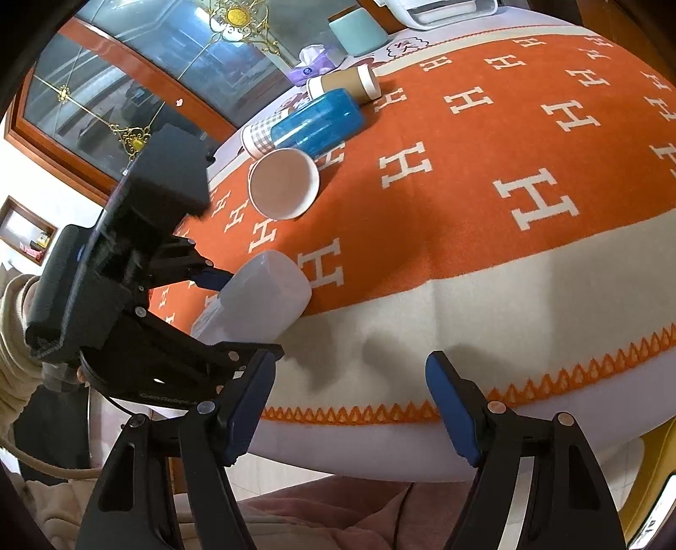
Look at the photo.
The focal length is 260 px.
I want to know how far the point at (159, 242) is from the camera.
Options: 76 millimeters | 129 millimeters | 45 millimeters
76 millimeters
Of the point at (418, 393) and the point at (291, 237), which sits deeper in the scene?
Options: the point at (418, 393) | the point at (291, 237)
the point at (291, 237)
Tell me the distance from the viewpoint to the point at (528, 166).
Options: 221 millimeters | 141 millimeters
141 millimeters
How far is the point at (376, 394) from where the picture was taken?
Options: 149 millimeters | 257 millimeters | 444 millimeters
149 millimeters
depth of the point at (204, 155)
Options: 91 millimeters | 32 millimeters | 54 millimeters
91 millimeters
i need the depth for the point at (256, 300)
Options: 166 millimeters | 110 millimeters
166 millimeters
